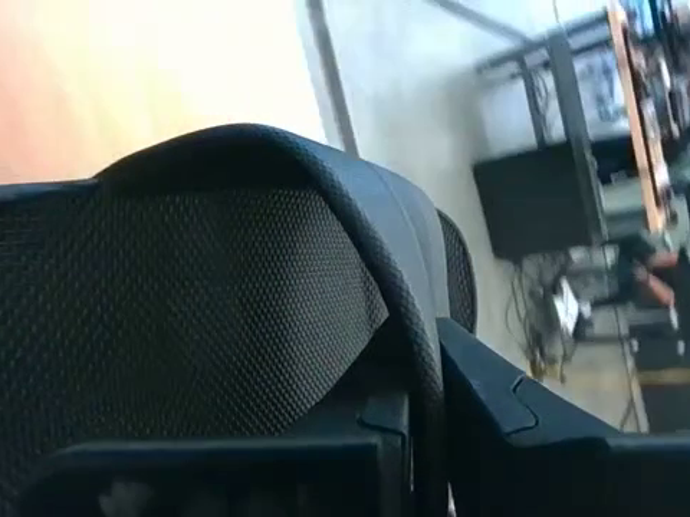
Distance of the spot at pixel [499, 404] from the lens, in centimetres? 6.4 cm
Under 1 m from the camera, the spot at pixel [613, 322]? no
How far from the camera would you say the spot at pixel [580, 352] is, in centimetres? 323.3 cm
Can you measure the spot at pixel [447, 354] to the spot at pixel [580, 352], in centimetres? 363.3 cm
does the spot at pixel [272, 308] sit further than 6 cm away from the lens yes
